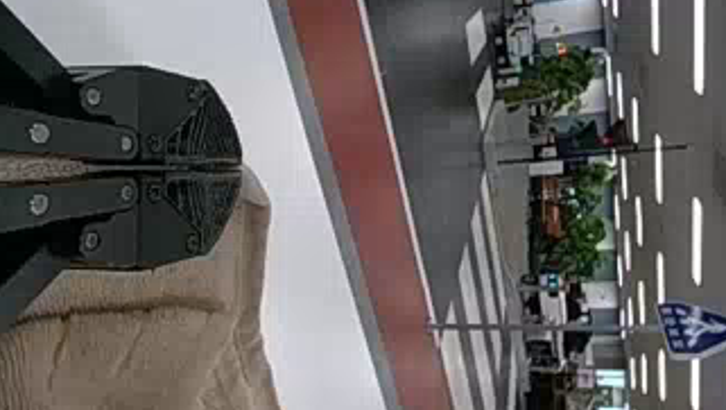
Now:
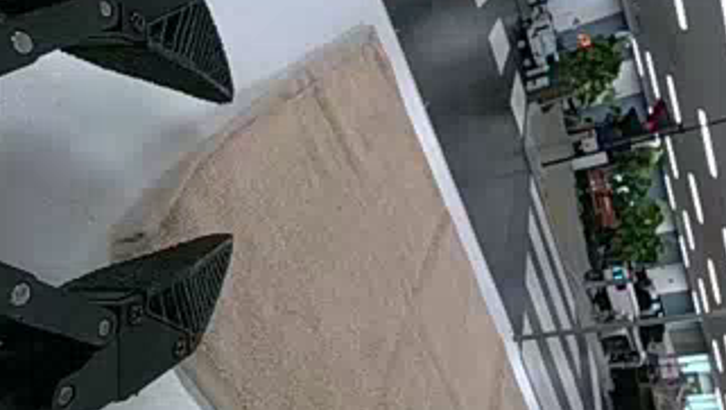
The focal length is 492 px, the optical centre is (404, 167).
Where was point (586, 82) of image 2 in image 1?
[555, 90]
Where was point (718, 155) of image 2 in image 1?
[665, 182]
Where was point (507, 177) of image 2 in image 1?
[460, 169]
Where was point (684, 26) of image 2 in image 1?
[656, 51]
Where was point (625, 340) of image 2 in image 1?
[548, 346]
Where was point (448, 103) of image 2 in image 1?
[409, 78]
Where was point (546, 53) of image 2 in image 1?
[521, 54]
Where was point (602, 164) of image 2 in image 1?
[558, 174]
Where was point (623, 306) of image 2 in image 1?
[552, 313]
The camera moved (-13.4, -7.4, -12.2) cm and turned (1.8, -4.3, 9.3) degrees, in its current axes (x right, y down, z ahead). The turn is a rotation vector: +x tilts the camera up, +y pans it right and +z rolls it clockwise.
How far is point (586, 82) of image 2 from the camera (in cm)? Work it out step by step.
Match in image 1: (555, 90)
Lens distortion: small
Corrected for the turn = (555, 90) rotated by (-1.8, 4.3, -9.3) degrees = (582, 77)
Disparity in y = 77 - 82 = -5 px, too small to triangulate
Depth ≈ 873.4 cm
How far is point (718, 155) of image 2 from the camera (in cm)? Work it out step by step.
Match in image 1: (665, 182)
Lens distortion: small
Corrected for the turn = (665, 182) rotated by (-1.8, 4.3, -9.3) degrees = (714, 151)
Disparity in x = 714 - 718 = -4 px, too small to triangulate
Depth ≈ 782.4 cm
